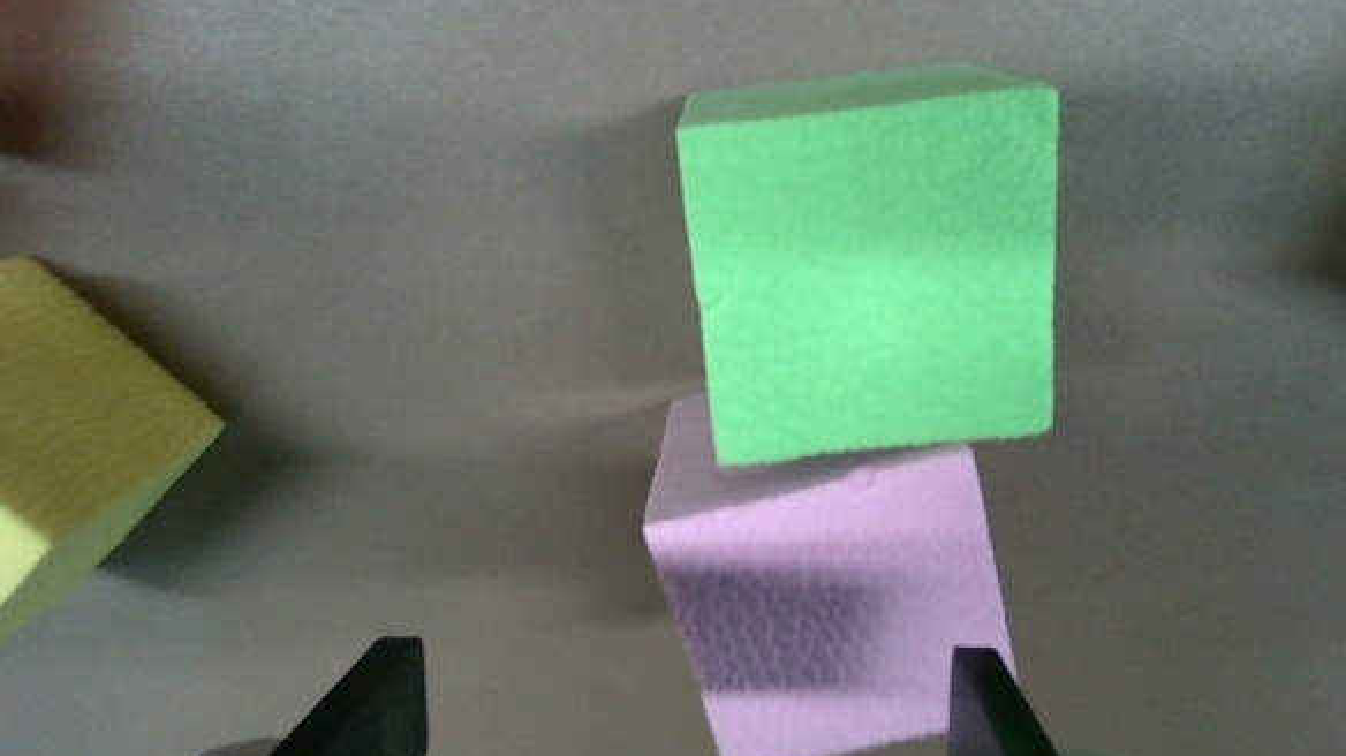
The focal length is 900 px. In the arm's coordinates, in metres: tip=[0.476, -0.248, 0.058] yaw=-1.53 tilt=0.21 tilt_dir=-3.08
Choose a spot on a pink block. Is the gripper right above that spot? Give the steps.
Pink block: pixel (826, 584)
Where the gripper would land: (690, 672)
Offset right in the picture ≈ 0.026 m
Offset up in the picture ≈ 0.018 m
Picture right, in the arm's axes = (cos(yaw), sin(yaw)) = (cos(-1.53), sin(-1.53)) = (0.041, -0.999)
Picture up, in the arm's axes = (-sin(yaw), cos(yaw)) = (0.999, 0.041)
Move = offset right × picture right + offset up × picture up = 0.026 × (0.041, -0.999) + 0.018 × (0.999, 0.041) = (0.019, -0.025) m
Goal = tip + move = (0.476, -0.248) + (0.019, -0.025) = (0.495, -0.273) m
Length of the move = √(0.019² + (-0.025)²) = 0.031 m
Lined up (within 0.02 m)? 0.031 ≥ 0.02, so no
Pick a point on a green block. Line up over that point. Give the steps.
Green block: pixel (872, 210)
Where the gripper would land: (690, 672)
Offset right in the picture ≈ 0.033 m
Offset up in the picture ≈ 0.086 m
Picture right, in the arm's axes = (cos(yaw), sin(yaw)) = (cos(-1.53), sin(-1.53)) = (0.041, -0.999)
Picture up, in the arm's axes = (-sin(yaw), cos(yaw)) = (0.999, 0.041)
Move = offset right × picture right + offset up × picture up = 0.033 × (0.041, -0.999) + 0.086 × (0.999, 0.041) = (0.087, -0.029) m
Goal = tip + move = (0.476, -0.248) + (0.087, -0.029) = (0.563, -0.277) m
Length of the move = √(0.087² + (-0.029)²) = 0.092 m
Lined up before moving (within 0.02 m)? 0.092 ≥ 0.02, so no
